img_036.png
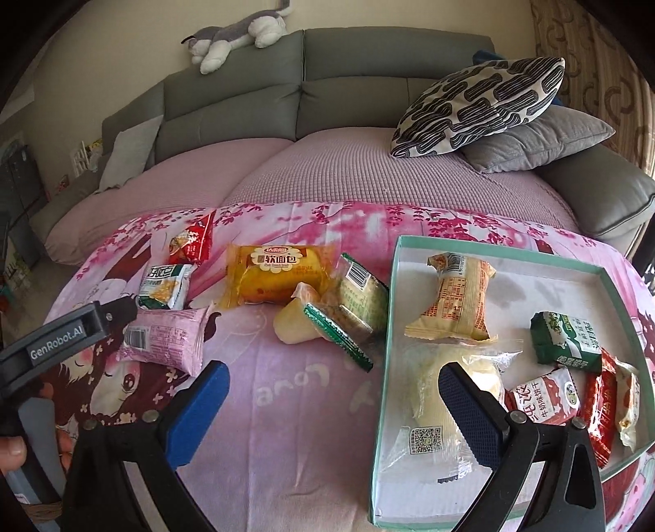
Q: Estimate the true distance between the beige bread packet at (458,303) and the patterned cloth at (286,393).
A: That's roughly 5.2 inches.
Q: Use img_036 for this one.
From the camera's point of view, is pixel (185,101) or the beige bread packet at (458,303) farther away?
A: I think pixel (185,101).
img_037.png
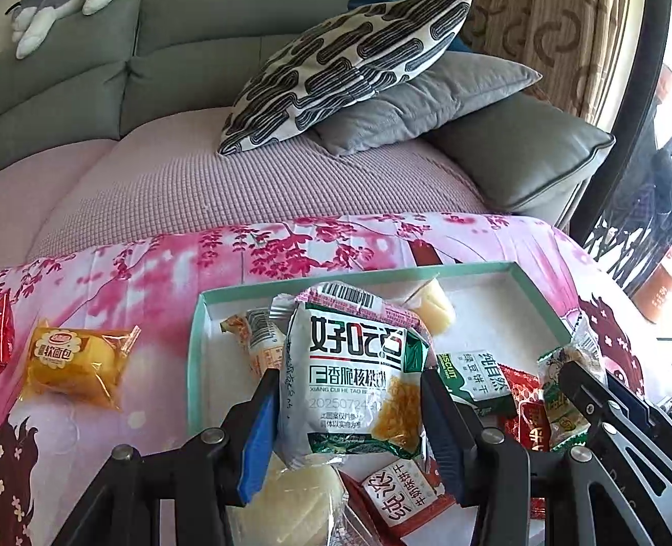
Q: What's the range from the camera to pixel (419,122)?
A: Its depth is about 17.6 inches.
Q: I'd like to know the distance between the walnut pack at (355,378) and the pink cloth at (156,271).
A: Around 9.4 inches, point to point.
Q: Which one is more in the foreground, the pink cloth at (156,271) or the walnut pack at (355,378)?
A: The walnut pack, I think.
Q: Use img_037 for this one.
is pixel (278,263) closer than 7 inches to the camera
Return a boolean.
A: False
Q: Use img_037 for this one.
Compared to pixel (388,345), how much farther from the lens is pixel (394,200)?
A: Around 11.0 inches, I think.
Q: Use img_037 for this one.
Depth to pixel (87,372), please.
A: About 5.8 inches.
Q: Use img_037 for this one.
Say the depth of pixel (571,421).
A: 5.0 inches, roughly.
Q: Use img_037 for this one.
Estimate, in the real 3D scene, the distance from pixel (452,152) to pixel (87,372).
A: About 22.9 inches, straight-line.
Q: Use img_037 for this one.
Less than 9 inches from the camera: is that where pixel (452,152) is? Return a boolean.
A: False
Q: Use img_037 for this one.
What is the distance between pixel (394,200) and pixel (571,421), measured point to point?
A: Roughly 12.8 inches in a straight line.
